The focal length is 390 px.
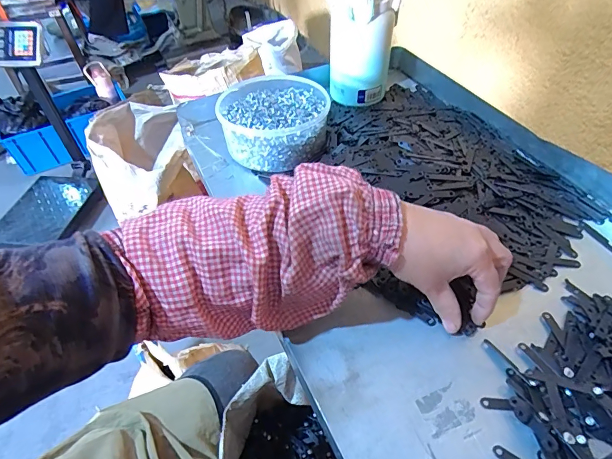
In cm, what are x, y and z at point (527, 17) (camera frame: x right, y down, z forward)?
(69.0, -66.1, 122.3)

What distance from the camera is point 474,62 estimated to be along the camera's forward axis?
4.776ft

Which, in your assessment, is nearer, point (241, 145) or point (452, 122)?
point (241, 145)

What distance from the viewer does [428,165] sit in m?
0.468

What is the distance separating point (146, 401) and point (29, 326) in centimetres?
41.6

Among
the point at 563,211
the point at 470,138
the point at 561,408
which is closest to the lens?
the point at 561,408

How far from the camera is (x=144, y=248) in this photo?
299mm

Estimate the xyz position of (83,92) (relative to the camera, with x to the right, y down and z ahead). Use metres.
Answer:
(-1.104, -0.680, 1.952)

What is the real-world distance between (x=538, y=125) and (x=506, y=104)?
146mm

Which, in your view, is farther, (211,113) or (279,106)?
(211,113)

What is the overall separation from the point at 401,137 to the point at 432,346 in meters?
0.294

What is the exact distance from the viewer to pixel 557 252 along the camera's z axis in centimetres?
41.3

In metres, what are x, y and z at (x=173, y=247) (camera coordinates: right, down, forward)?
(-0.101, 0.014, 0.299)

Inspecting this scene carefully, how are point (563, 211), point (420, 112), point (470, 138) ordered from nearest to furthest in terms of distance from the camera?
1. point (563, 211)
2. point (470, 138)
3. point (420, 112)

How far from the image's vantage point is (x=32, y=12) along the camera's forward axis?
200.1 cm

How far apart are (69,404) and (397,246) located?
121.7 centimetres

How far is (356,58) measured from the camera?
0.580 metres

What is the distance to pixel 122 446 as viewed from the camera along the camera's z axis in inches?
19.11

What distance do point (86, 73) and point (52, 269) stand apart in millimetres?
2146

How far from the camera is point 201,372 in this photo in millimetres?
644

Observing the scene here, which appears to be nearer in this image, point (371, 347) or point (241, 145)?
point (371, 347)

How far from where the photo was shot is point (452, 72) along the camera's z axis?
5.006 feet

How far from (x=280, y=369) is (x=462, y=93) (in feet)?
1.700
